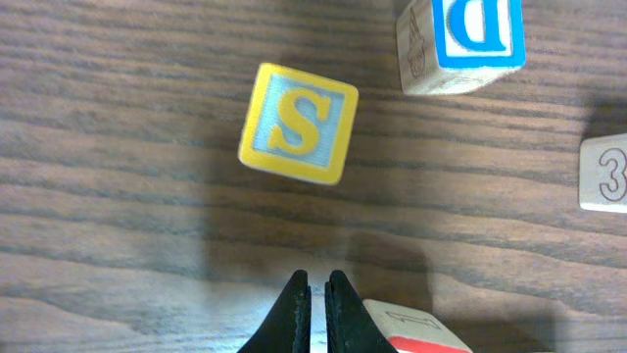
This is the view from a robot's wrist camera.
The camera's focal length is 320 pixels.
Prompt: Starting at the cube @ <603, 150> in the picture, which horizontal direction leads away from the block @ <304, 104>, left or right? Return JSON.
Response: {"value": "right"}

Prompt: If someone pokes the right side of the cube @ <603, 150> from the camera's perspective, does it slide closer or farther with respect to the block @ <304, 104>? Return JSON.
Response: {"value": "closer"}

